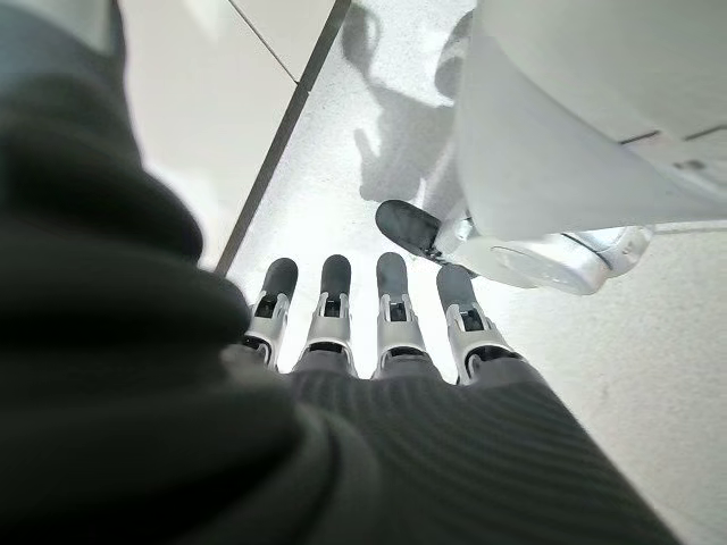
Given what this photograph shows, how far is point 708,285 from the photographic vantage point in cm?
41.9

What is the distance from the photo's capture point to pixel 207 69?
1.025ft

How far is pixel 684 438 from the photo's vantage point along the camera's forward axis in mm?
439

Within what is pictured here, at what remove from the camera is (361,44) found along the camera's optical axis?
483 millimetres

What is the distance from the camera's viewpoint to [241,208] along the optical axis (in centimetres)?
47.9

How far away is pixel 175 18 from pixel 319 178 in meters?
0.279

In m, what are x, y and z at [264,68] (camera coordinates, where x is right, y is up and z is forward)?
(-0.080, 0.236, 0.381)

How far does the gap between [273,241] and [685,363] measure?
0.597 metres

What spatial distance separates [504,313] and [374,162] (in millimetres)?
293

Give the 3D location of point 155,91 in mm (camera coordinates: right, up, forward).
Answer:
(-148, 152, 276)

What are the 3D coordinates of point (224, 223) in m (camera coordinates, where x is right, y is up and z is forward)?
(-0.151, 0.072, 0.461)

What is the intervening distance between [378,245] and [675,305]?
0.397m

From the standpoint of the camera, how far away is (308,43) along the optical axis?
0.427 meters

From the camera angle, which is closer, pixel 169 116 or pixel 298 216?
pixel 169 116

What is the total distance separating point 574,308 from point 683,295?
0.130 meters

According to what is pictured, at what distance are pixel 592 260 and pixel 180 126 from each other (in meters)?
0.348

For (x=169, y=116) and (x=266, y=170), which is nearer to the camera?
(x=169, y=116)

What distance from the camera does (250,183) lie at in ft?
1.543

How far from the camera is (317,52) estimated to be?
468 mm

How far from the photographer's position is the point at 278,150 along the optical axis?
50.5cm

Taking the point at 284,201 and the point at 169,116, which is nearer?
the point at 169,116
